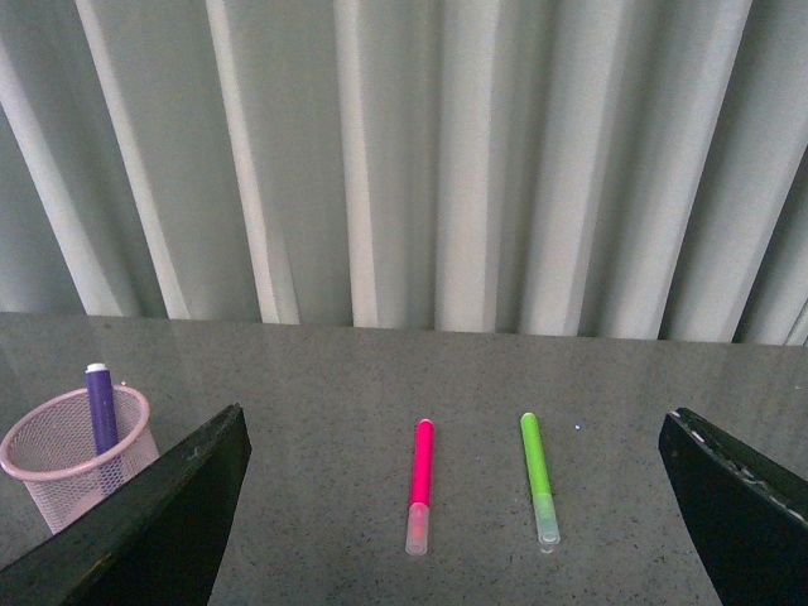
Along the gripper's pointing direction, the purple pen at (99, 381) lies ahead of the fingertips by 0.200m.
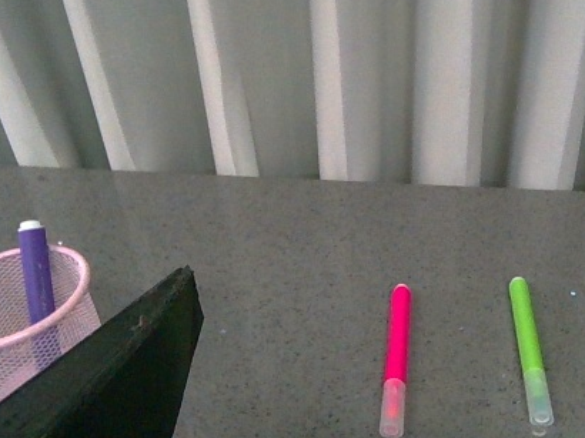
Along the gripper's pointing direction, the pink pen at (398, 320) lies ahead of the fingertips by 0.245m.
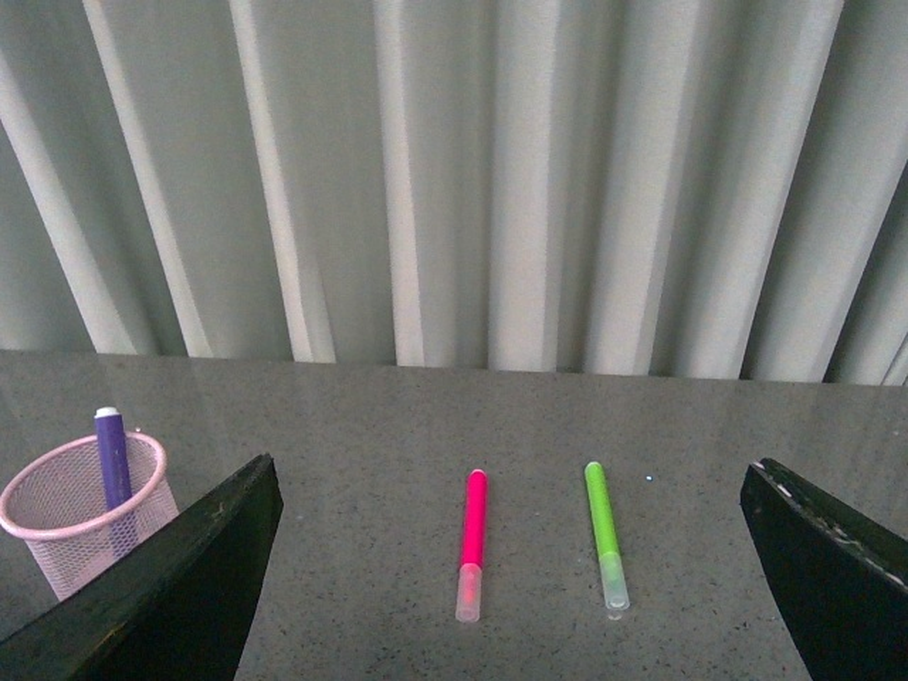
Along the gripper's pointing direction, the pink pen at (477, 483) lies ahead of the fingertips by 0.271m.
